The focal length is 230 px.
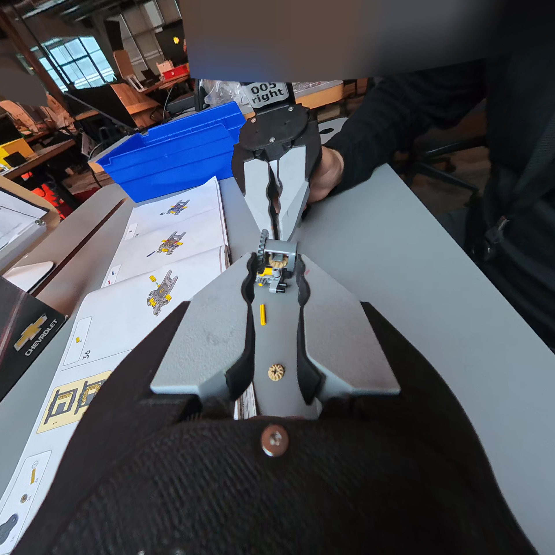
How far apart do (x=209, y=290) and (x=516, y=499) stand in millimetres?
182

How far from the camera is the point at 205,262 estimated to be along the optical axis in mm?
290

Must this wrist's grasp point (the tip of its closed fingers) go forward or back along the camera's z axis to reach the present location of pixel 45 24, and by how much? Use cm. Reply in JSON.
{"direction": "forward", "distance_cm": 467.7}

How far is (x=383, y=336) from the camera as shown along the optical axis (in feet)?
0.259

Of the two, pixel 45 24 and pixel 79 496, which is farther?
pixel 45 24

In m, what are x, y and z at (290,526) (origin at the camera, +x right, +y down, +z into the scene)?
(0.002, 0.042, 0.039)

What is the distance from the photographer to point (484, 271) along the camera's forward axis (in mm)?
296

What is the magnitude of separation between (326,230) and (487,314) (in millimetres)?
179

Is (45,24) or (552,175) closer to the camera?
(552,175)

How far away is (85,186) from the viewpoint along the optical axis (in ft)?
11.008

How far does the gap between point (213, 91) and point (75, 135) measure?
148.18 inches

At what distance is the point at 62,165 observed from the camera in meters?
1.771

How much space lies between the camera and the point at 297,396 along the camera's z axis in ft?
0.568

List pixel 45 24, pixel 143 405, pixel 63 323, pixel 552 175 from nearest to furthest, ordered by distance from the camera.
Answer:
pixel 143 405, pixel 552 175, pixel 63 323, pixel 45 24

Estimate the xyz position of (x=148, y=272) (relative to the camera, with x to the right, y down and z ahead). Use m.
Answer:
(-0.182, -0.008, 0.328)

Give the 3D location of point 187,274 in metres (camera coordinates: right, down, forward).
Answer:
(-0.112, -0.003, 0.288)

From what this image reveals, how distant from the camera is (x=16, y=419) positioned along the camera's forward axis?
0.716ft

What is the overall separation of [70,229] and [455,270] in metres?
0.726

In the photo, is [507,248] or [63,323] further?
[63,323]

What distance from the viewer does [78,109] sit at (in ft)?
8.386

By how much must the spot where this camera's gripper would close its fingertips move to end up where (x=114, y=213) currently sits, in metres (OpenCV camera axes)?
(-0.377, -0.133, 0.387)

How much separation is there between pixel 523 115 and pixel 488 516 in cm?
31.0

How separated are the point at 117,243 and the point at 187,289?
0.846 feet

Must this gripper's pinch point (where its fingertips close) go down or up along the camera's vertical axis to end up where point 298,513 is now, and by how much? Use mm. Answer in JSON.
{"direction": "down", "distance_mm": 56}

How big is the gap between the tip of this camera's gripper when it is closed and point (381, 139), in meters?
0.305

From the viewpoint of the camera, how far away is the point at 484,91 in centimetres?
30.5

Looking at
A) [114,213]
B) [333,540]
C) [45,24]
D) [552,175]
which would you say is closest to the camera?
[333,540]
